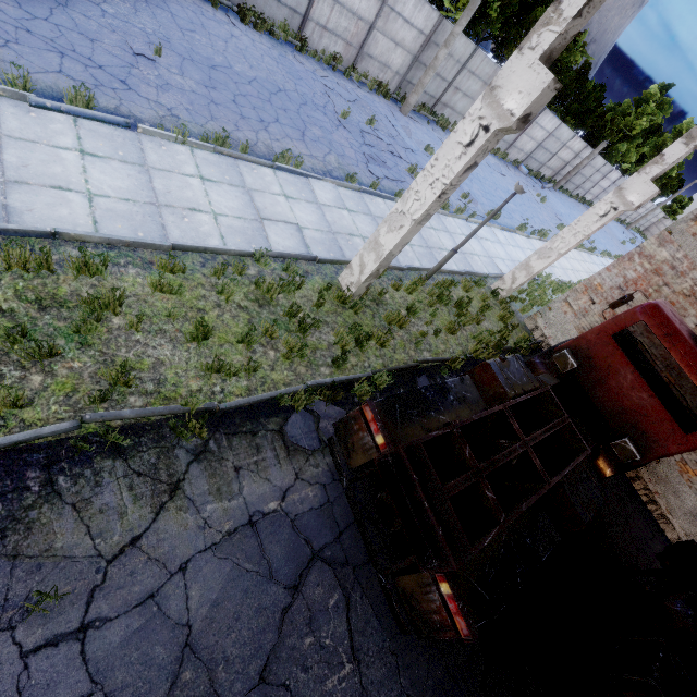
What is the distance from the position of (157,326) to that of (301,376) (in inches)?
91.7

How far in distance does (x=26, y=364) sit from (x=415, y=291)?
25.8ft

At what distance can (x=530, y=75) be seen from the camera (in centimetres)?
459

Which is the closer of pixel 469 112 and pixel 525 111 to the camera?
pixel 525 111

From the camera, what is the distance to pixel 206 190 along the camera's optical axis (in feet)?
23.5

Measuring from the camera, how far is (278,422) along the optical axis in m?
5.36

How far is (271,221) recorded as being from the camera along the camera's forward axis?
7660mm

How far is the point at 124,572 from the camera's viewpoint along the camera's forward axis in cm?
354

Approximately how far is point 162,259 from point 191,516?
12.4ft

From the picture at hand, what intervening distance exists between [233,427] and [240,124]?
27.0 ft

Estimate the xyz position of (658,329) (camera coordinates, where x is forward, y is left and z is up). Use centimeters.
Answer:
(680, -605, 37)

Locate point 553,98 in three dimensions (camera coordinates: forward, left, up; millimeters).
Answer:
(30391, -17902, 21796)

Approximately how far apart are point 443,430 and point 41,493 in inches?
181

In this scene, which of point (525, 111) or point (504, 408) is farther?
point (504, 408)

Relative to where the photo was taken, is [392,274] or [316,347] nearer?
[316,347]

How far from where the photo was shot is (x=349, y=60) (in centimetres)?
1634

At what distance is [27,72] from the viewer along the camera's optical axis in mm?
5746

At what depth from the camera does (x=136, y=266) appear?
214 inches

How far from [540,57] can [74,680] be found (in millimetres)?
8390

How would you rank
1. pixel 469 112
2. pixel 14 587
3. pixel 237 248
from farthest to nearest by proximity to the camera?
pixel 237 248 → pixel 469 112 → pixel 14 587

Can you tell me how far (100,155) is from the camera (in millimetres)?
6180

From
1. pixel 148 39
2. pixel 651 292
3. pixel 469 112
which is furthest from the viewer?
pixel 651 292

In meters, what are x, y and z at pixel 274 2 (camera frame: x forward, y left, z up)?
(13.47, 2.84, 13.36)
